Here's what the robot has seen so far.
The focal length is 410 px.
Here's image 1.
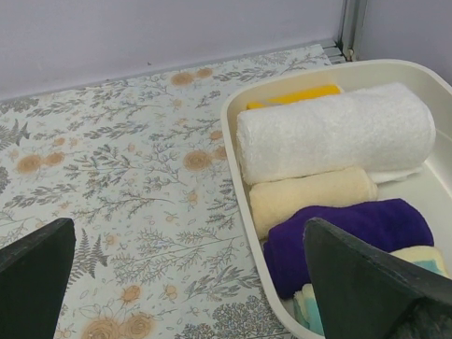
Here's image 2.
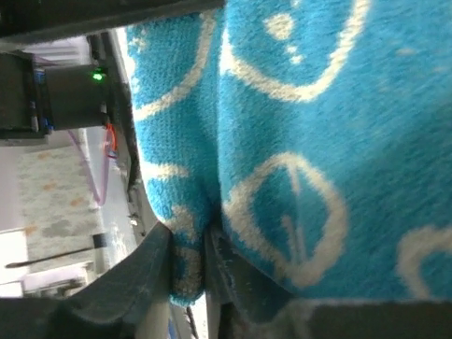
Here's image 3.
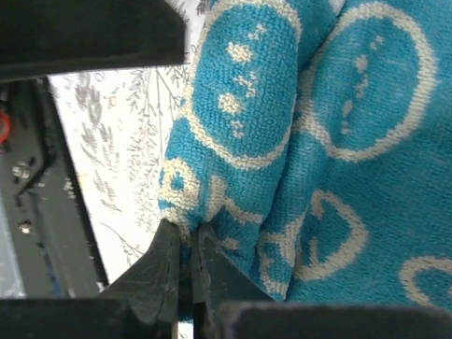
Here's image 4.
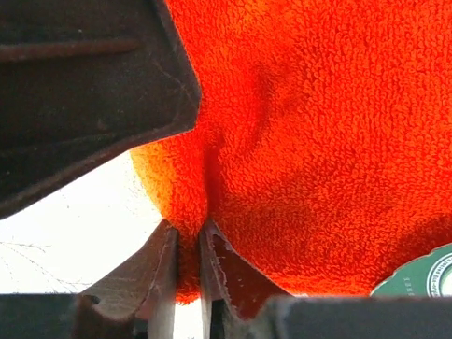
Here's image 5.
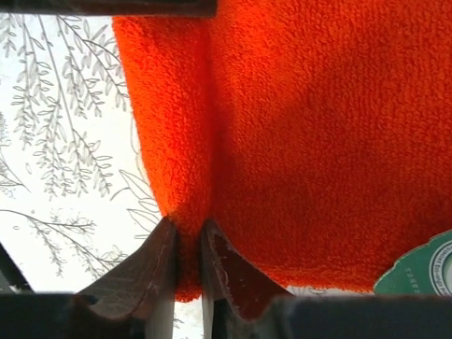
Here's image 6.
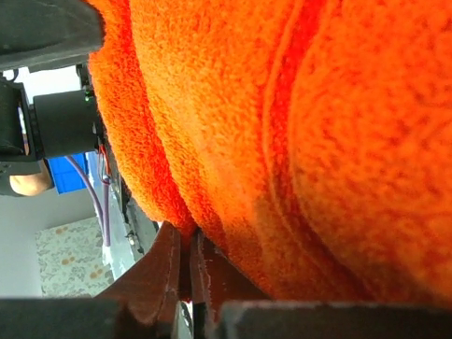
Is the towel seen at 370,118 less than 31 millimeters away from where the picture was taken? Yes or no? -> No.
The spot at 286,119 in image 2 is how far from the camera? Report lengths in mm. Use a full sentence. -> The spot at 286,119 in image 2 appears at a camera distance of 103 millimeters.
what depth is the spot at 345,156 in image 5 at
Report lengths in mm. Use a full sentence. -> Relative to the camera, the spot at 345,156 in image 5 sits at a depth of 131 millimeters.
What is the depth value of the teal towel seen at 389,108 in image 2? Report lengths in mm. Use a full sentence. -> The camera is separated from the teal towel seen at 389,108 in image 2 by 77 millimeters.
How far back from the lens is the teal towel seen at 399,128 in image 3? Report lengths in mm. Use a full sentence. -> The teal towel seen at 399,128 in image 3 appears at a camera distance of 143 millimeters.
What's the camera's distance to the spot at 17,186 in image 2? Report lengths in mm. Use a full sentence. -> The range from the camera to the spot at 17,186 in image 2 is 2075 millimeters.
